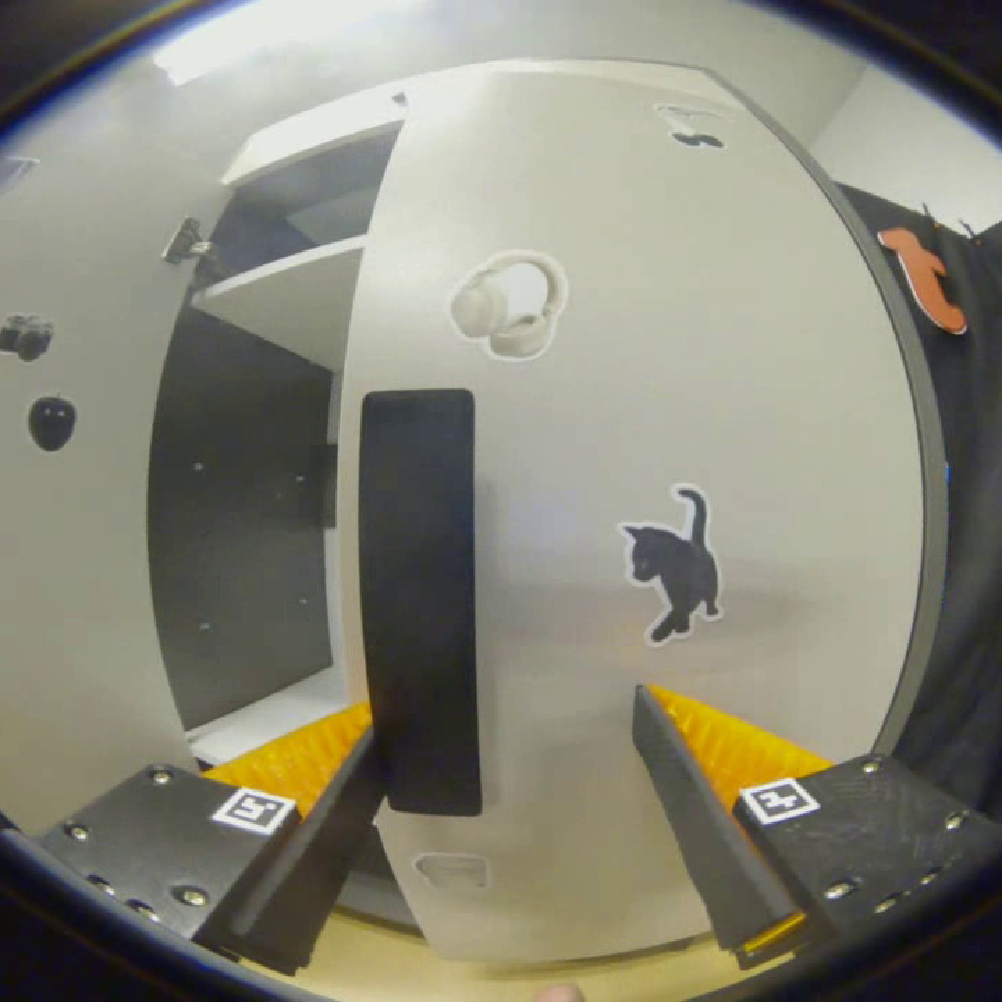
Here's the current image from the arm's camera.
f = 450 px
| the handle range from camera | 119 millimetres |
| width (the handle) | 32 millimetres |
